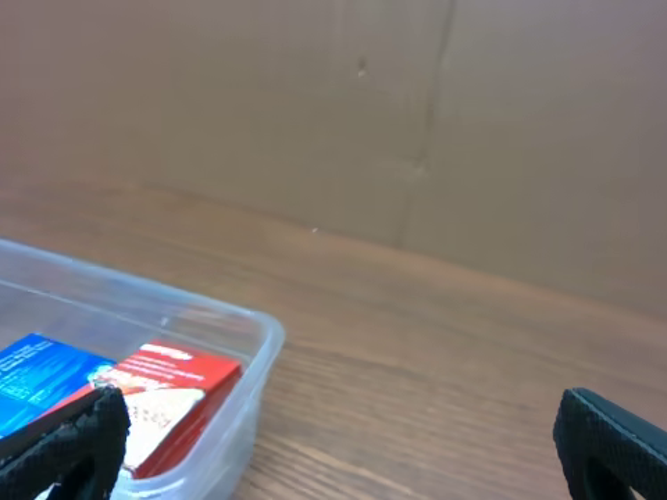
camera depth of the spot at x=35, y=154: 81 centimeters
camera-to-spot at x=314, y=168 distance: 64 centimeters
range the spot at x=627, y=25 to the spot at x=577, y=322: 33 centimeters
